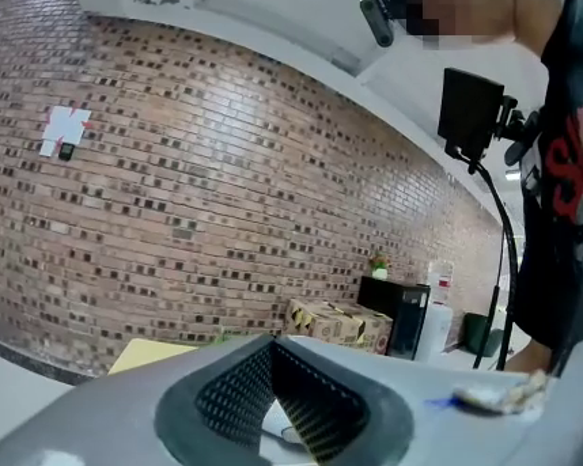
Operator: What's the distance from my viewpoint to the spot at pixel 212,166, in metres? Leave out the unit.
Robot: 1.214
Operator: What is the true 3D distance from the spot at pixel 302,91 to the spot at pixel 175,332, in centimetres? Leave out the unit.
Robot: 196.6
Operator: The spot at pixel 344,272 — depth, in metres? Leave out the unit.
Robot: 1.642
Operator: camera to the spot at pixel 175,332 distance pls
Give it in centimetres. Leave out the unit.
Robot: 112.7
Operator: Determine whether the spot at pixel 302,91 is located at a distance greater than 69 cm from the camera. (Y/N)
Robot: Y
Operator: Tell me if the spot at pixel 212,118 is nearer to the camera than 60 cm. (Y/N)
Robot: N
